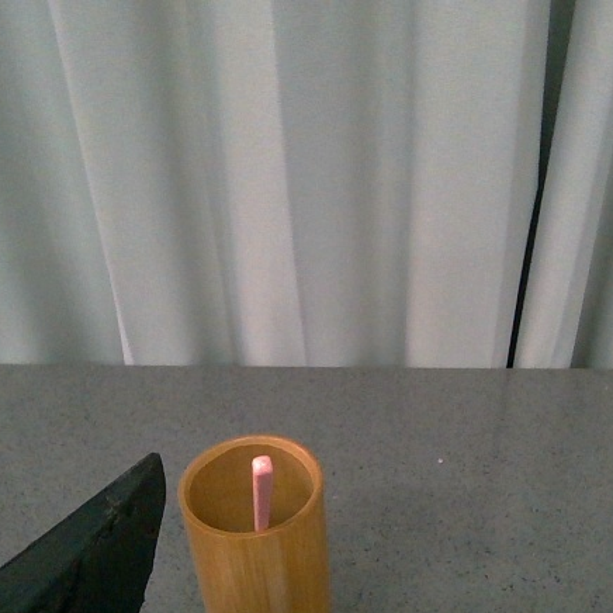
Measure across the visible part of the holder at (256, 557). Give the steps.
Real span: about 7.8 cm
Opposite edges: (192, 559), (328, 551)
Span in the image = sqrt((328 - 192)^2 + (559 - 551)^2) = 136 px
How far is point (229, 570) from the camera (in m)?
0.296
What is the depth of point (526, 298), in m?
0.635
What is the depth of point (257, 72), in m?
0.490
